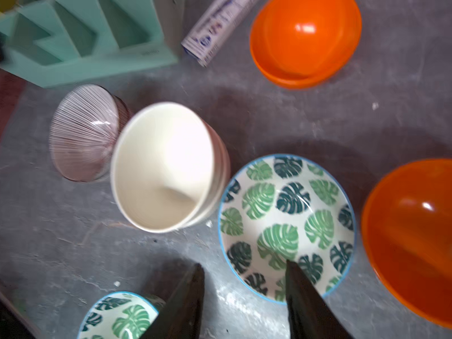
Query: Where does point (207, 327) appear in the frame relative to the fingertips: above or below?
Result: In the frame, point (207, 327) is below the fingertips.
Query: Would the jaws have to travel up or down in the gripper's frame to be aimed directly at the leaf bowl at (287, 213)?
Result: Go down.
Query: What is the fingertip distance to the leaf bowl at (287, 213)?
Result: My estimate: 13.0 centimetres.
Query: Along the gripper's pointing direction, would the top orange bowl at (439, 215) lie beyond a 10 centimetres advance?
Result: No.
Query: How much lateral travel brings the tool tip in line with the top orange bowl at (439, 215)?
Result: Roughly 18.2 centimetres to the right.
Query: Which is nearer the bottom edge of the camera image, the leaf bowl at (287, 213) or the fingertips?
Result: The fingertips are nearer the bottom of the camera image than the leaf bowl at (287, 213).
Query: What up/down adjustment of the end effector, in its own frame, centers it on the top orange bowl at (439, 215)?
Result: It's 2.9 centimetres down.
